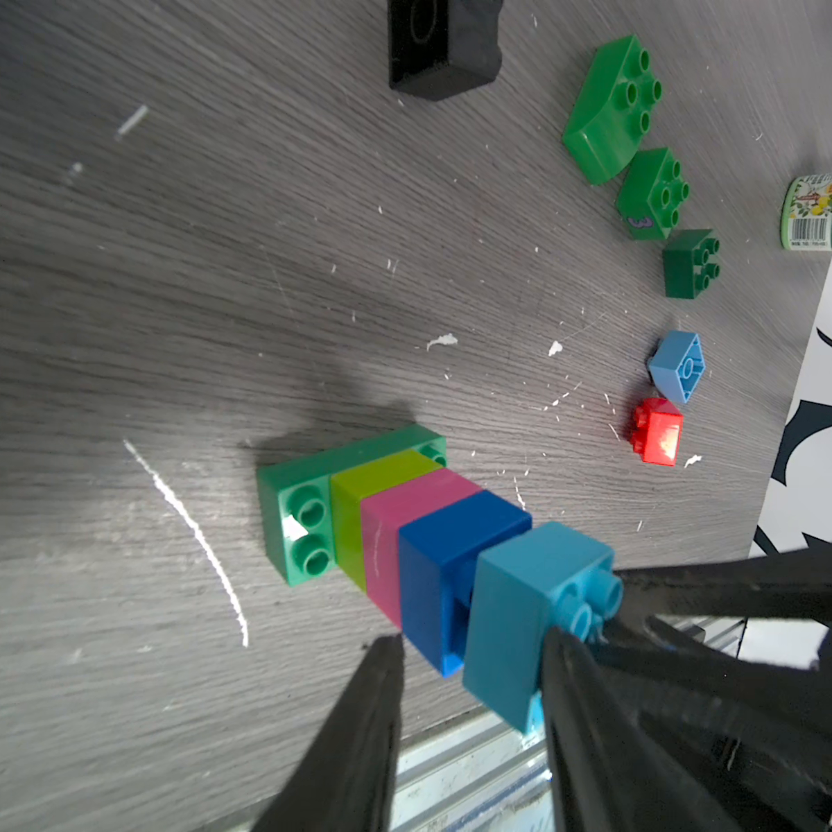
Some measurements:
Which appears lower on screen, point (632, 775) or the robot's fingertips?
point (632, 775)
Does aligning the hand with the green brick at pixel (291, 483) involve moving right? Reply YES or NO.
NO
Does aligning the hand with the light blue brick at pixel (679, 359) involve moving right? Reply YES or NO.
YES
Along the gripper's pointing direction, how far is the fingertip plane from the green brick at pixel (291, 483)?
5.1 centimeters
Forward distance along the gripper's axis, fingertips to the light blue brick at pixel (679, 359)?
21.1 centimeters
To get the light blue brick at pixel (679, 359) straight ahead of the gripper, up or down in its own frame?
down
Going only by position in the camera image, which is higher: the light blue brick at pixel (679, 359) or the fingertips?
the light blue brick at pixel (679, 359)
